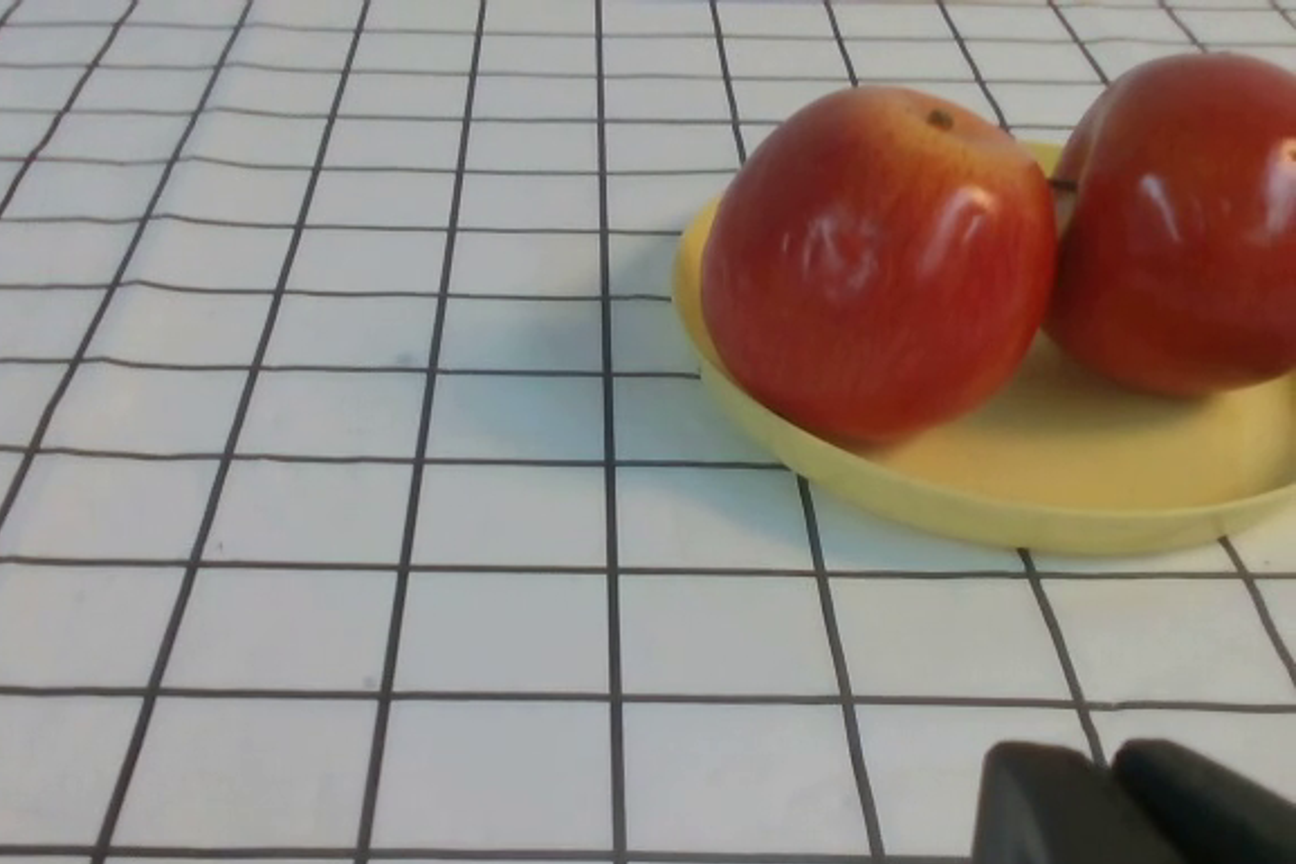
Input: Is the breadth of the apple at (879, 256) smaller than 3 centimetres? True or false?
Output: false
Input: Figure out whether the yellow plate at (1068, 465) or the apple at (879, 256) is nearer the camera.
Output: the apple
